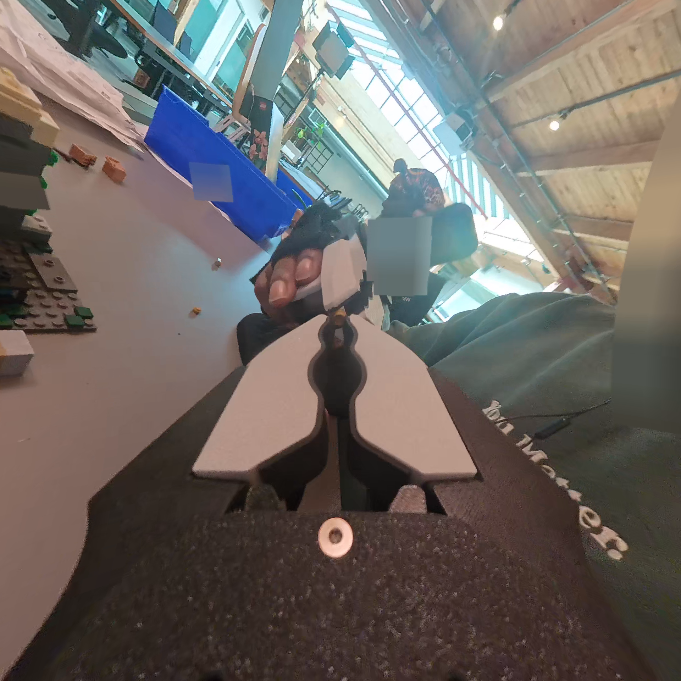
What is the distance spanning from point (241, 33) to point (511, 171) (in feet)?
16.306

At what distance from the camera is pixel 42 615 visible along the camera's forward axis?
0.102 metres

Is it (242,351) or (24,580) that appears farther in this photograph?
(242,351)

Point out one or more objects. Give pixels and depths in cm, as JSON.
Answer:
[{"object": "grey table", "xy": [121, 368], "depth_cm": 18.9}, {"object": "dark baseplate", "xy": [48, 294], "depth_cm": 18.4}]

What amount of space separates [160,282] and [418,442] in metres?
0.297

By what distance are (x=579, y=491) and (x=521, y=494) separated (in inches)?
7.18

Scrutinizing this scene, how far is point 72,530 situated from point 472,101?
551.3cm

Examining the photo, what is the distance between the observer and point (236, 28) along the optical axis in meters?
4.668

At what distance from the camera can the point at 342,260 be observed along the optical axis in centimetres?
16.0

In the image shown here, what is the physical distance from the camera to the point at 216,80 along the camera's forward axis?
4.456 m

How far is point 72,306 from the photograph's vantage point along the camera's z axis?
190mm

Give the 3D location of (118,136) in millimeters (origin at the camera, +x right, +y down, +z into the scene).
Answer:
(-332, -306, 427)

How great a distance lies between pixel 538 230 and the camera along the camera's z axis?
15.663 ft

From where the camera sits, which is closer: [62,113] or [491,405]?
[491,405]

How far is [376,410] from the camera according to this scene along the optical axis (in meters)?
0.079

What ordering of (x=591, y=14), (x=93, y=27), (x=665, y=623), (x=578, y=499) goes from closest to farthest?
1. (x=665, y=623)
2. (x=578, y=499)
3. (x=93, y=27)
4. (x=591, y=14)

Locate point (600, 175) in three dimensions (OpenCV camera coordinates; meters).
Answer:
(3.242, -2.060, 3.565)

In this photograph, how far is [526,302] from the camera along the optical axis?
1.212 feet
